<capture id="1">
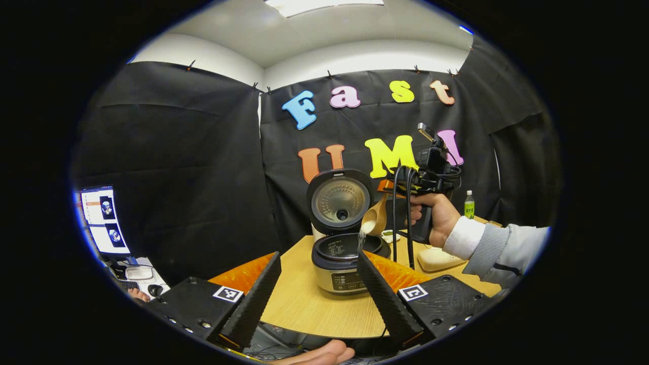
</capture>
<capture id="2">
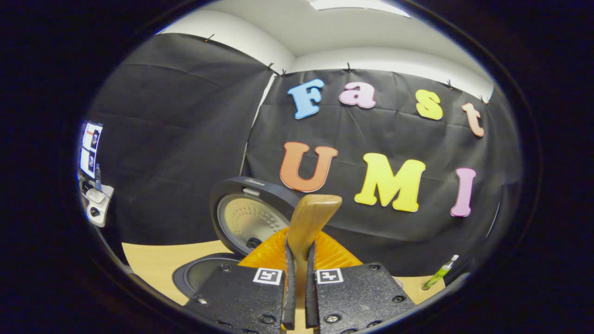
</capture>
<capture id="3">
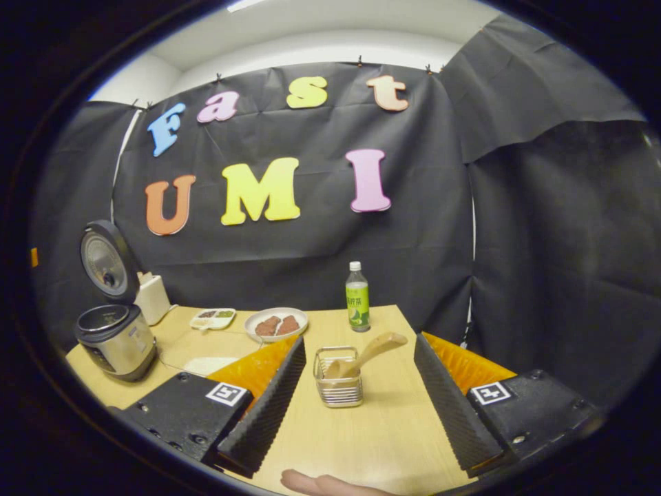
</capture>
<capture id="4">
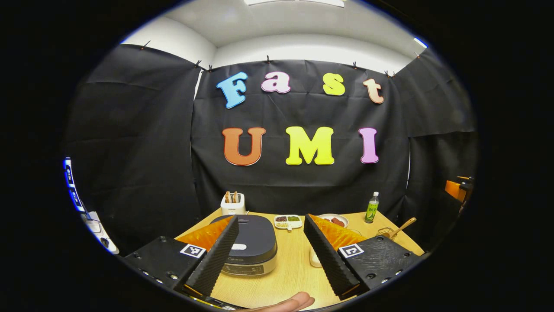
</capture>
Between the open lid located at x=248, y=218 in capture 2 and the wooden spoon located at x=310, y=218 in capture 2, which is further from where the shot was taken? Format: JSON {"estimate": "open lid"}
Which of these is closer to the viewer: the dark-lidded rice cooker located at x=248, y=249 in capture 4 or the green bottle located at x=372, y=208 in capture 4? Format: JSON {"estimate": "dark-lidded rice cooker"}
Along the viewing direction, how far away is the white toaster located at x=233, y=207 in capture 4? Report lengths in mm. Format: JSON {"estimate_mm": 611}
